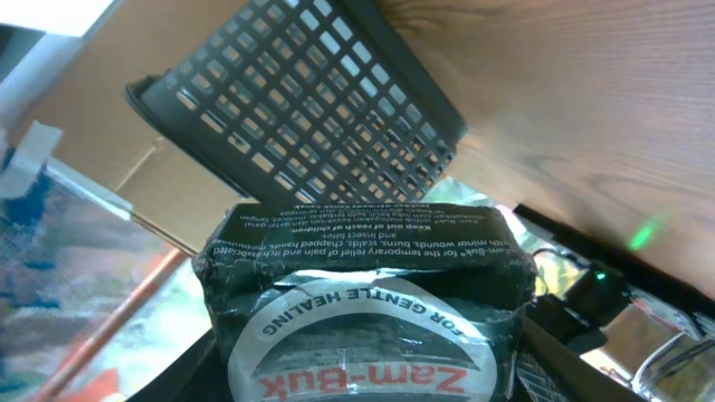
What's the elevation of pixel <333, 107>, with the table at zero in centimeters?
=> 12.4 centimetres
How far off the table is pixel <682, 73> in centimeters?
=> 0.0 centimetres
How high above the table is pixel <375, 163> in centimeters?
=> 13.6 centimetres
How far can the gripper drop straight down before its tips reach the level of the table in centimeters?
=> 19.2 centimetres
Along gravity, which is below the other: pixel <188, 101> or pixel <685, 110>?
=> Pixel <685, 110>
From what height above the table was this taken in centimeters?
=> 16.1 centimetres
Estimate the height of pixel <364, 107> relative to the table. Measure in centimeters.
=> 9.6 centimetres
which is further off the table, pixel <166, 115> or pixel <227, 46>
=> Pixel <166, 115>
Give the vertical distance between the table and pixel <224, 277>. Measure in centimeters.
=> 19.1 centimetres
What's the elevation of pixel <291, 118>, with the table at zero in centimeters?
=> 16.9 centimetres
